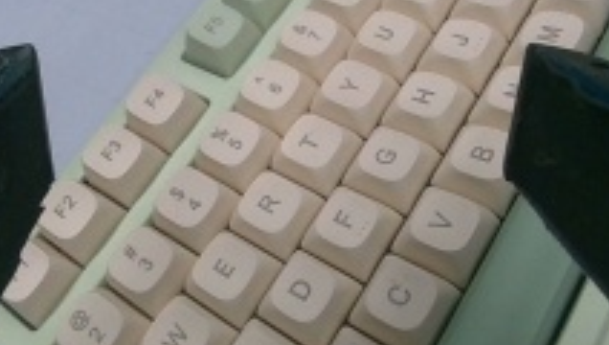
how far is the point at (x=515, y=303) from the point at (x=7, y=116) in real life
I need it in millimetres. Digits only. Answer: 100
the depth at the keyboard at (x=386, y=93)? I need it in millimetres. Digits only. Answer: 162
Measure the straight-line distance from the point at (x=354, y=47) to the point at (x=386, y=231). I need it in millimetres. Digits only. Answer: 54
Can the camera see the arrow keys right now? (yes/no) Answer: no
